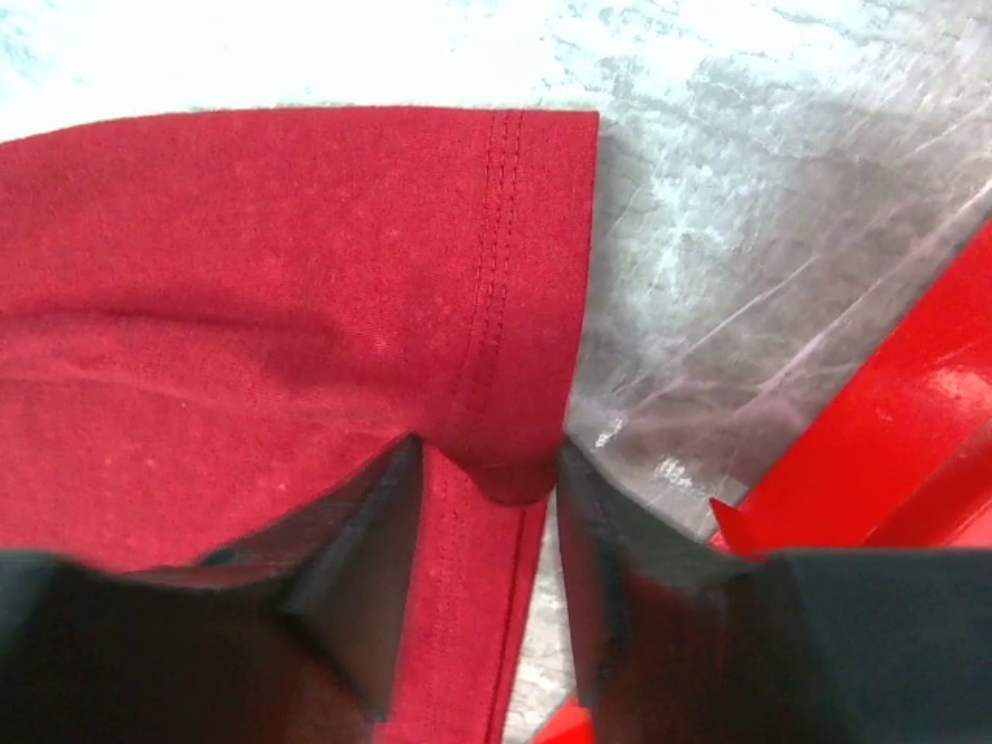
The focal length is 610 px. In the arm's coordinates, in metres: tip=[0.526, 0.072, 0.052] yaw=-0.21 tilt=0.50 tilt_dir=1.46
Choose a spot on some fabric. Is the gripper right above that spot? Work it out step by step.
Fabric: at (250, 295)
Going straight down, the gripper lands at: (489, 429)
Gap right in the picture ~ -0.059 m
Gap up in the picture ~ 0.034 m
Picture right, in the arm's axes = (cos(yaw), sin(yaw)) = (cos(-0.21), sin(-0.21)) = (0.978, -0.208)
Picture up, in the arm's axes = (-sin(yaw), cos(yaw)) = (0.208, 0.978)
Move = gap right * picture right + gap up * picture up = -0.059 * (0.978, -0.208) + 0.034 * (0.208, 0.978) = (-0.051, 0.046) m
Goal = tip + move = (0.526, 0.072) + (-0.051, 0.046) = (0.475, 0.118) m
Length of the move = sqrt((-0.051)**2 + 0.046**2) = 0.069 m
Lined up (within 0.02 m)? 0.069 >= 0.02, so no
